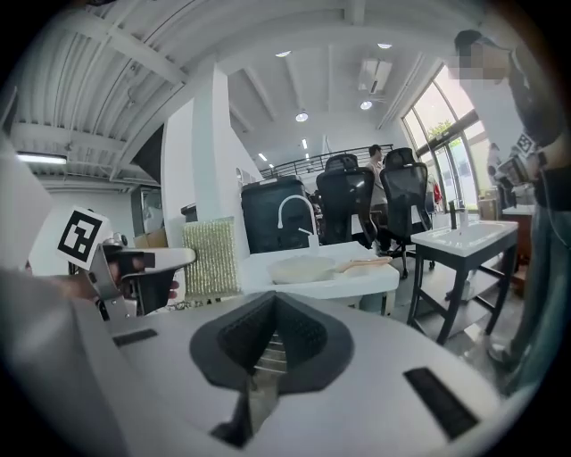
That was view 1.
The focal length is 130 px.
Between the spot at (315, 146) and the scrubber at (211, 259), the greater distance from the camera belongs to the spot at (315, 146).
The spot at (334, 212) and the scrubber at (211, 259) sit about 1057 millimetres from each other.
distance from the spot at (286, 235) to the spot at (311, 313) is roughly 933 millimetres
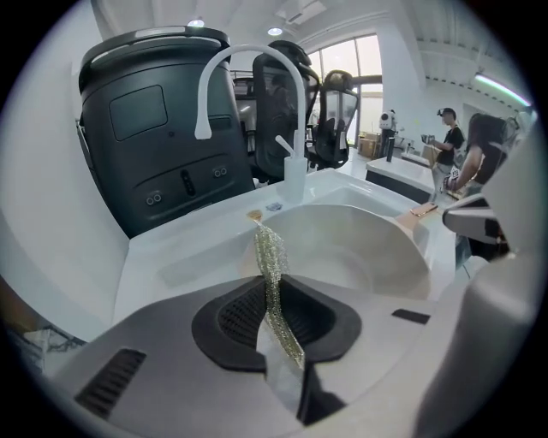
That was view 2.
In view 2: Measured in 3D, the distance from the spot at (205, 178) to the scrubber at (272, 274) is 403 millimetres.
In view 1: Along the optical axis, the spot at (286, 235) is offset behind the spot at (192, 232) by 808 millimetres.
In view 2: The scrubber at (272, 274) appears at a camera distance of 101 millimetres.
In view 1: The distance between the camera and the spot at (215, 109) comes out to 726 millimetres.
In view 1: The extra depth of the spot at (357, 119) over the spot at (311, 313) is 4277 millimetres.
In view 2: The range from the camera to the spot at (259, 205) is 333 millimetres.
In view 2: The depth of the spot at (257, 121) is 560 millimetres.
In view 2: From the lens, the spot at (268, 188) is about 367 millimetres away.
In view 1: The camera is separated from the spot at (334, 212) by 1074 millimetres.
